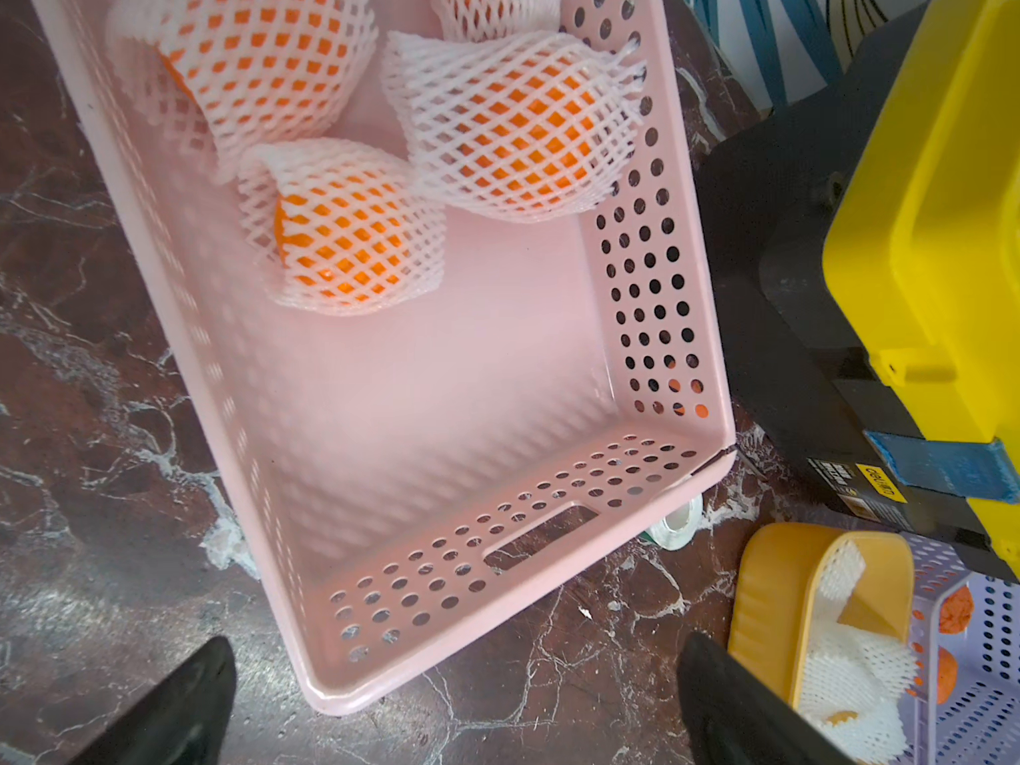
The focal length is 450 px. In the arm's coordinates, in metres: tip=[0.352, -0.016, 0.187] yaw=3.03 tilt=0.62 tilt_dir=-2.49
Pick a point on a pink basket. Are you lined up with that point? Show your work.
Pink basket: at (512, 407)
Going straight down, the gripper lands at: (315, 483)
Error right in the picture ≈ 0.124 m
Error up in the picture ≈ 0.034 m
Picture right, in the arm's axes = (cos(yaw), sin(yaw)) = (cos(3.03), sin(3.03)) = (-0.994, 0.111)
Picture up, in the arm's axes = (-sin(yaw), cos(yaw)) = (-0.111, -0.994)
Move = error right · picture right + error up · picture up = 0.124 · (-0.994, 0.111) + 0.034 · (-0.111, -0.994) = (-0.127, -0.020) m
New position = tip + move = (0.352, -0.016) + (-0.127, -0.020) = (0.225, -0.036) m
Length of the move = √((-0.127)² + (-0.020)²) = 0.129 m
Lined up (within 0.02 m)? 0.129 ≥ 0.02, so no
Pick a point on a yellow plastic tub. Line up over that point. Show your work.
Yellow plastic tub: at (784, 559)
Going straight down, the gripper lands at: (315, 483)
Error right in the picture ≈ 0.357 m
Error up in the picture ≈ -0.088 m
Picture right, in the arm's axes = (cos(yaw), sin(yaw)) = (cos(3.03), sin(3.03)) = (-0.994, 0.111)
Picture up, in the arm's axes = (-sin(yaw), cos(yaw)) = (-0.111, -0.994)
Move = error right · picture right + error up · picture up = 0.357 · (-0.994, 0.111) + (-0.088) · (-0.111, -0.994) = (-0.345, 0.127) m
New position = tip + move = (0.352, -0.016) + (-0.345, 0.127) = (0.007, 0.111) m
Length of the move = √((-0.345)² + 0.127²) = 0.368 m
Lined up before the move (within 0.02 m)? 0.368 ≥ 0.02, so no
